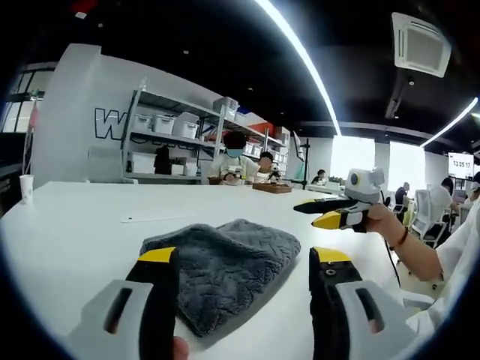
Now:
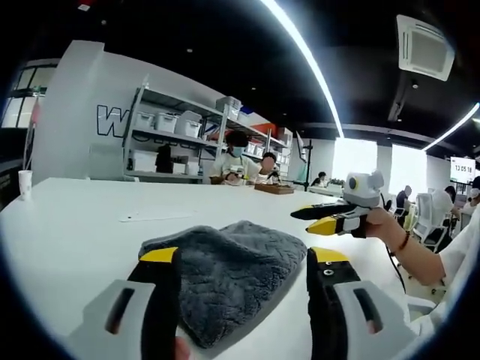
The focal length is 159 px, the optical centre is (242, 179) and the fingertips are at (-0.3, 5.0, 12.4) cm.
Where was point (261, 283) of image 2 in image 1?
[254, 277]
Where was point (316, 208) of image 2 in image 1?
[319, 202]
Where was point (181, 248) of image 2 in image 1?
[179, 246]
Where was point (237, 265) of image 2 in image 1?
[232, 260]
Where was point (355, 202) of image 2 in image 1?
[356, 197]
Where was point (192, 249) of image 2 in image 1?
[189, 245]
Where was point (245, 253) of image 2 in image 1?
[239, 248]
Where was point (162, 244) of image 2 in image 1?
[161, 242]
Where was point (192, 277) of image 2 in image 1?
[189, 271]
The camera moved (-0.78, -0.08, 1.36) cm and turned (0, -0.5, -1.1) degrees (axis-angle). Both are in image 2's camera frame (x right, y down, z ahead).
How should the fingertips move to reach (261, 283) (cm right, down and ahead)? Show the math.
Match in image 1: (254, 277)
Lens distortion: too large to triangulate
Depth by eye ≈ 14.7 cm
Right of the camera ≈ 2.0 cm
Down from the camera ≈ 11.5 cm
From the fingertips = (right, down, depth) - fingertips = (2.0, 11.5, 14.7) - (-0.3, 5.0, 12.4) = (2.3, 6.5, 2.3) cm
Is that point where the fingertips would close? no
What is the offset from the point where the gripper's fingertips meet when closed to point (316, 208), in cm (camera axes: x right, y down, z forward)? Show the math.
Match in image 1: (319, 202)
Lens distortion: small
With the camera's turn undone = (319, 202) rotated by (0, 0.5, 1.1) degrees = (320, 204)
Shift in x = 320 - 316 = 4 px, too small to triangulate
Depth by eye ≈ 29.2 cm
Right of the camera ≈ 14.9 cm
Down from the camera ≈ 5.7 cm
From the fingertips = (right, down, depth) - fingertips = (14.9, 5.7, 29.2) - (-0.3, 5.0, 12.4) = (15.2, 0.7, 16.8) cm
Is that point where the fingertips would close? no
